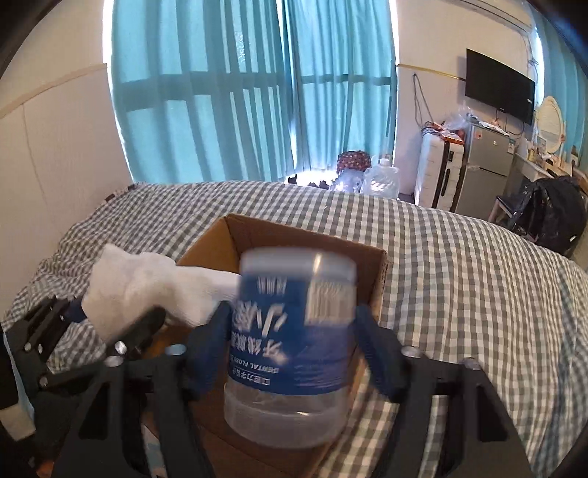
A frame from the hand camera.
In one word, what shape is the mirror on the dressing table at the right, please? Oval
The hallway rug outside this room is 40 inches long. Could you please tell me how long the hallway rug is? The hallway rug is 40 inches long.
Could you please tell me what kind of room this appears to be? A bedroom
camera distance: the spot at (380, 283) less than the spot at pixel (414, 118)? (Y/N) Y.
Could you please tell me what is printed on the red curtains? The curtains are blue, with no visible print.
